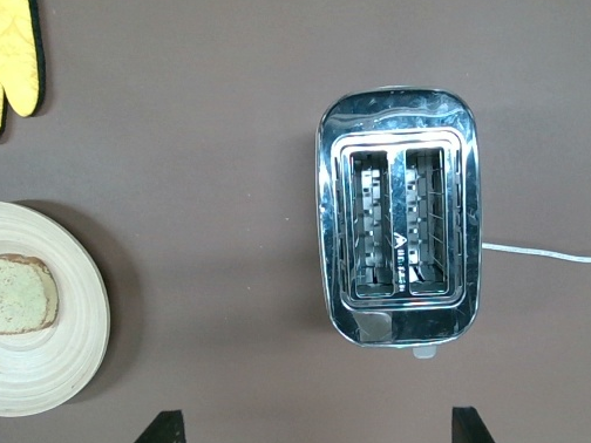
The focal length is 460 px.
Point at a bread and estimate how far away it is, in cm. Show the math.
Location: (13, 287)
Opposite edges: (14, 254), (14, 333)
Span in the image = 333 - 254 = 79 px
Physical span ≈ 11.0 cm
Distance = focal length · physical span / span in the image = 460 · 11.0 / 79 = 64.1 cm
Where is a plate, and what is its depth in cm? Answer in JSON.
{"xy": [24, 373], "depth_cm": 65.1}
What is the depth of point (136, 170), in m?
0.613
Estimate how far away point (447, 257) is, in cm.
43.8
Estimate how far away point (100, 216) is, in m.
0.625
